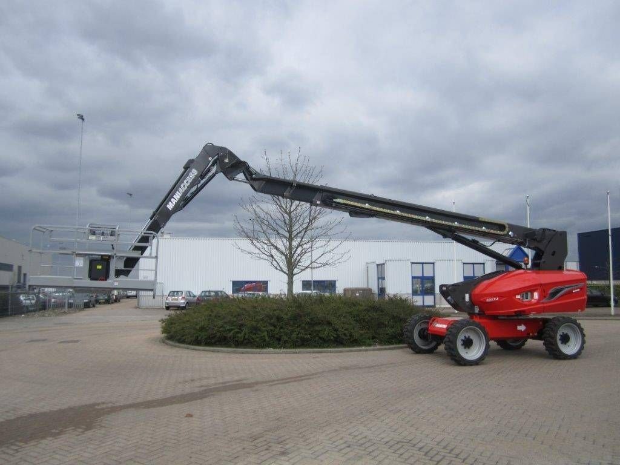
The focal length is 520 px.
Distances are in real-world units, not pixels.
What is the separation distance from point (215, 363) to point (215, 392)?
3.19 metres

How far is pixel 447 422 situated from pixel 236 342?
330 inches

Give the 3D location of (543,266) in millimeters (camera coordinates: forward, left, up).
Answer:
(13055, -5811, -837)

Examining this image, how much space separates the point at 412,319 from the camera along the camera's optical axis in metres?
13.3

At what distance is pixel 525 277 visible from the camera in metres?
12.4

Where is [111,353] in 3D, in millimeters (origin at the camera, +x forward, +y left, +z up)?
(13852, 5254, -3207)

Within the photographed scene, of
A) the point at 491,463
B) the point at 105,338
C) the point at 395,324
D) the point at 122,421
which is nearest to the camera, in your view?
the point at 491,463

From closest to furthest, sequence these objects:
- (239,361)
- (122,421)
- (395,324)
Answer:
(122,421) → (239,361) → (395,324)

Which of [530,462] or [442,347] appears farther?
[442,347]

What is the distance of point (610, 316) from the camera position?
2877 cm

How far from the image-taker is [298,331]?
1391 centimetres

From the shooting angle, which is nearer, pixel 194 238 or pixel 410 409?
pixel 410 409

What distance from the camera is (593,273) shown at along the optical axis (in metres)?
54.0

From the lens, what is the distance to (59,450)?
5859mm

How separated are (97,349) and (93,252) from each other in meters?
5.00

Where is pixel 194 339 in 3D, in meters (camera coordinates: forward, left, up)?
(14.73, 3.26, -3.02)

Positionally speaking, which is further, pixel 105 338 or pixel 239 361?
pixel 105 338

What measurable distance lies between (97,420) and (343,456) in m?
3.65

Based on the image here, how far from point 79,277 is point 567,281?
1124 centimetres

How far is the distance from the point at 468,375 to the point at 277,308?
19.1 feet

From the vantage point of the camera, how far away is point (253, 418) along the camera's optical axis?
23.4ft

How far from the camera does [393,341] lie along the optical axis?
1473cm

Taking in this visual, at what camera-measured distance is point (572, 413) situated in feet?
23.5
